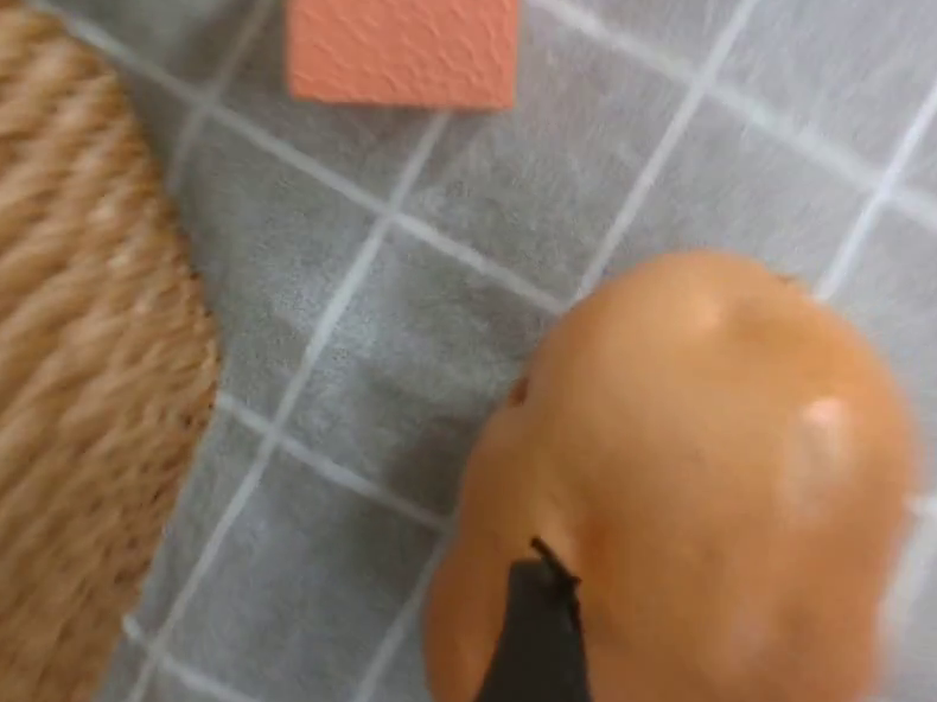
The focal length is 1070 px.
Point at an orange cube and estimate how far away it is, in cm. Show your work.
Position in the image: (405, 13)
Edge pixels: (285, 21), (517, 21)
Apparent size = 517 − 285 = 232 px
Actual size ≈ 3.3 cm
Depth = focal length × actual size ÷ apparent size = 1070 × 3.3 ÷ 232 = 15.2 cm
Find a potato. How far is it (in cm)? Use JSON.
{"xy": [689, 489], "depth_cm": 13.7}
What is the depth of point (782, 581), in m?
0.137
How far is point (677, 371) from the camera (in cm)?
14.3
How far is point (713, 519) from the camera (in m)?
0.136
